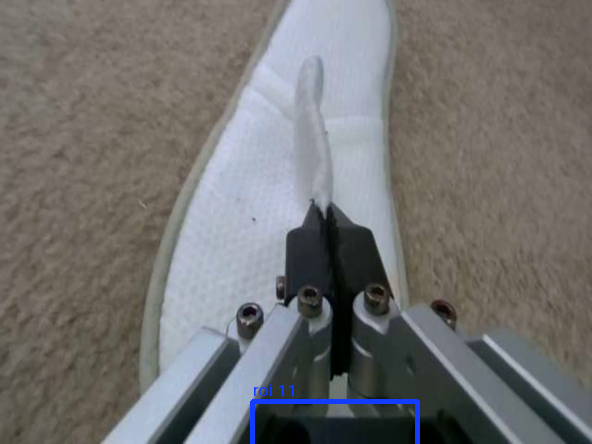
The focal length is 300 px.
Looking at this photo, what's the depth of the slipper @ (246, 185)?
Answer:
0.167m.
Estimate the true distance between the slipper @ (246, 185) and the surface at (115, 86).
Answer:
0.086m.
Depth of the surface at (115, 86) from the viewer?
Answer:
0.169m.
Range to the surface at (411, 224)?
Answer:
0.174m.
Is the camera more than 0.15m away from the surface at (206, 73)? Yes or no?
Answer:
Yes.
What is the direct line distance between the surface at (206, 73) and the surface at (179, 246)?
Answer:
0.092m.
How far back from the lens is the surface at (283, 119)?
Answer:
0.190m.
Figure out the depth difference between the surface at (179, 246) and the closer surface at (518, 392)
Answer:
0.080m.
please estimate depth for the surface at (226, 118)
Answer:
0.181m.
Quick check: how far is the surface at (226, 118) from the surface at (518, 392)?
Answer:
0.165m.
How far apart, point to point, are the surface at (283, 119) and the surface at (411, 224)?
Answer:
0.092m.
